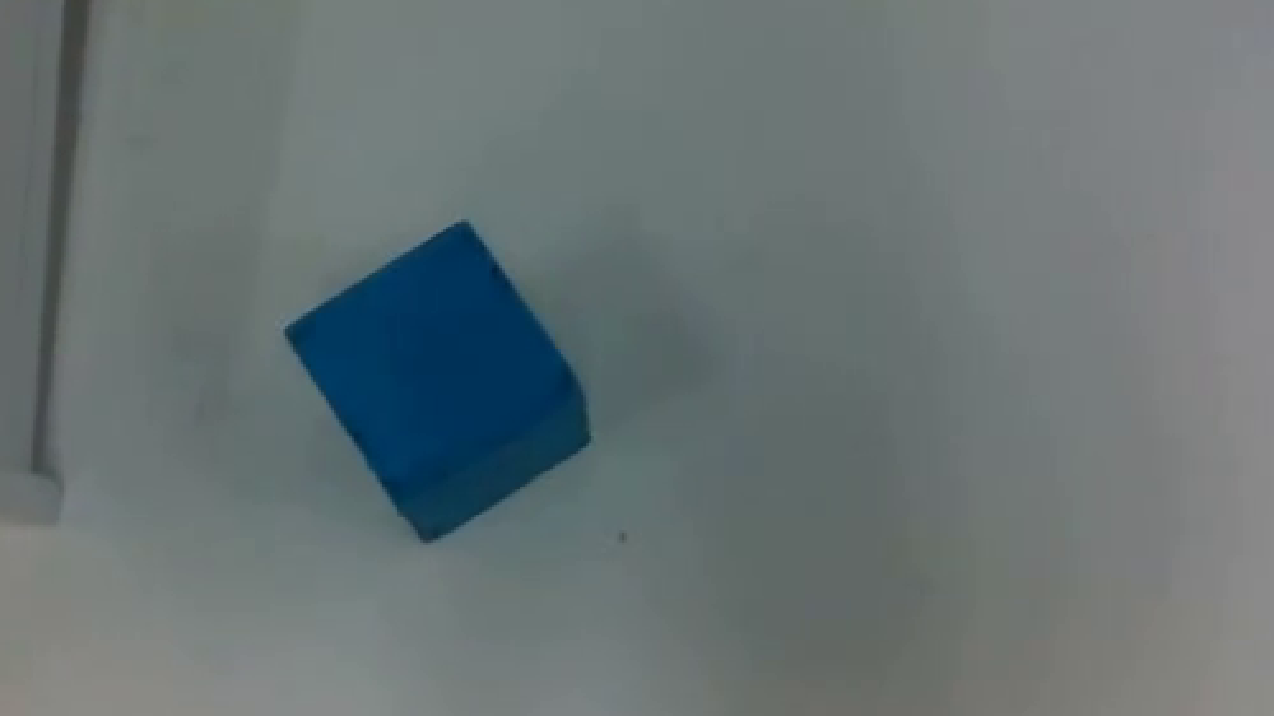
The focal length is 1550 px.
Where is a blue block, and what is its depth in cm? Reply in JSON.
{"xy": [439, 375], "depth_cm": 33.9}
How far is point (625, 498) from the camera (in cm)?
37.9
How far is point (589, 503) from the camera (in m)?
0.380
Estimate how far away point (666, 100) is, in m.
0.404
